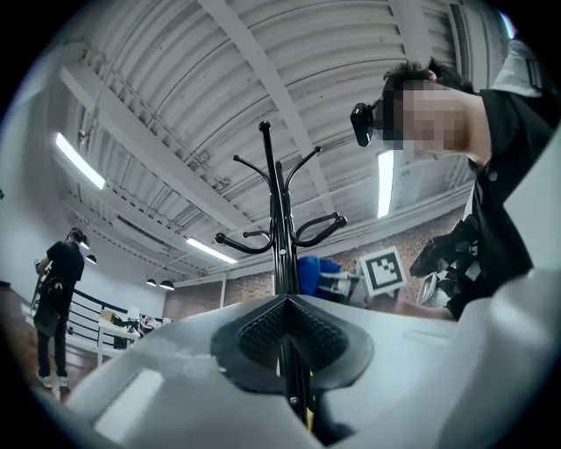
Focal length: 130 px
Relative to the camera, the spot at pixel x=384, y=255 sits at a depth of 18 cm.
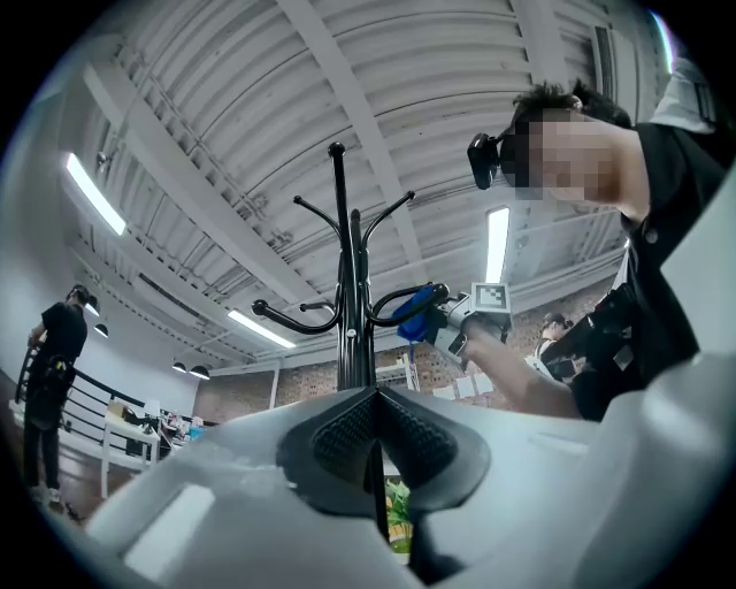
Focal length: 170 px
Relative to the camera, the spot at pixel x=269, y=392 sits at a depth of 332 cm.
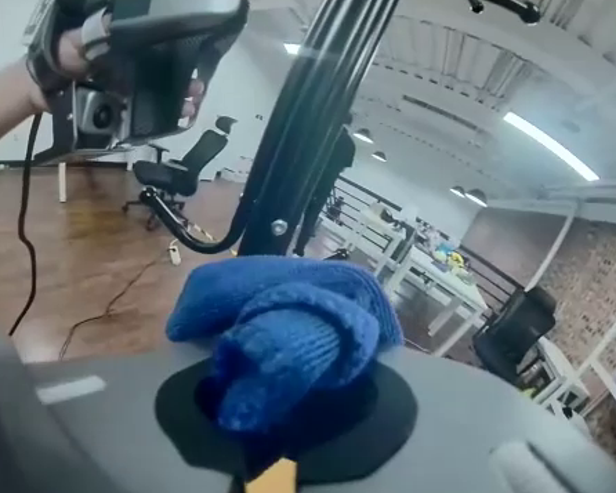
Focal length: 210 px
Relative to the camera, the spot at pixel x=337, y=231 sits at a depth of 401 cm.
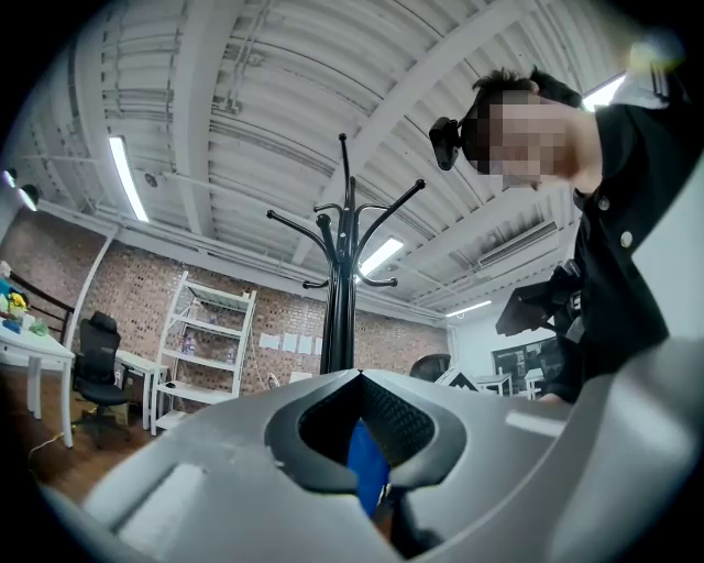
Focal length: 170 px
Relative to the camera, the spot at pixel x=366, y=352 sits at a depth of 338 cm.
